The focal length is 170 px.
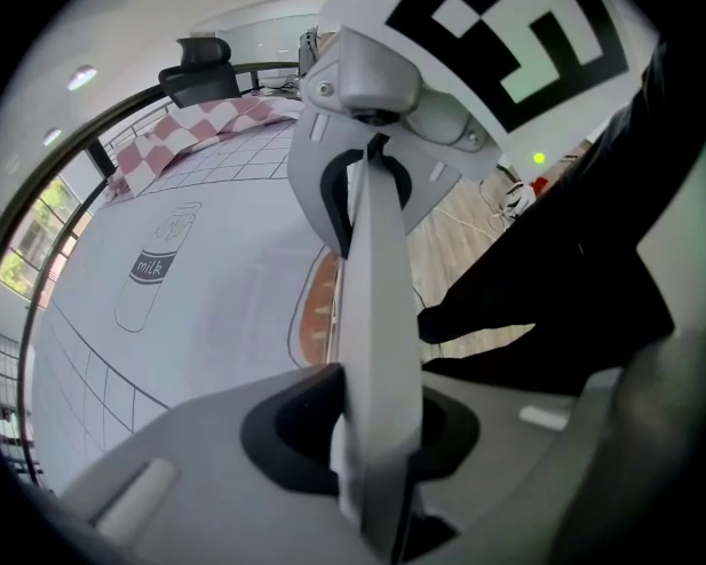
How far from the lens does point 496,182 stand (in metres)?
1.941

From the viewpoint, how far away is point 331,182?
93 millimetres

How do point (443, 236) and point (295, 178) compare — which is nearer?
point (295, 178)

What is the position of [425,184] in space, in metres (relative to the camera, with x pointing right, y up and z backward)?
(0.043, 0.058, -0.090)

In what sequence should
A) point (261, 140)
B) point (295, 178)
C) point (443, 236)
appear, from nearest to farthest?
1. point (295, 178)
2. point (261, 140)
3. point (443, 236)

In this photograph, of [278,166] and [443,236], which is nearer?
[278,166]

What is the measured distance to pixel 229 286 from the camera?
5.56 inches

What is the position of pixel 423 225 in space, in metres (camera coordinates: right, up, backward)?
(0.561, 0.447, -1.269)

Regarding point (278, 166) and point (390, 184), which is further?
point (278, 166)

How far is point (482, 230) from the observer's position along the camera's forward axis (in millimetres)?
1347

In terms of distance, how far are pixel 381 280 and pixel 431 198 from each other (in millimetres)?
64

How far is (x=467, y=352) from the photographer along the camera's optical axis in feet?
2.794

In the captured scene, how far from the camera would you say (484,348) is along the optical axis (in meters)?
0.869

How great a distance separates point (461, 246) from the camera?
1.219 meters

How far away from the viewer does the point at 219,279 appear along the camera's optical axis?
5.63 inches

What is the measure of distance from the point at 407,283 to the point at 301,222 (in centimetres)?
14.5

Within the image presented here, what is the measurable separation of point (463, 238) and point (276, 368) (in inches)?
61.60

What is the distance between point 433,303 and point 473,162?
3.343 feet

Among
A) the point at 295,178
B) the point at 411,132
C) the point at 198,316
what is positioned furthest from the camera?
the point at 198,316

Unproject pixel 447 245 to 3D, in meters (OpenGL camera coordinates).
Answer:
(0.724, 0.282, -1.204)

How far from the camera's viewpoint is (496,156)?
60 millimetres

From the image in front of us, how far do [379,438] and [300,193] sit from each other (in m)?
0.130

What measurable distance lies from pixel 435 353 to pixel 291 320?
3.093 feet
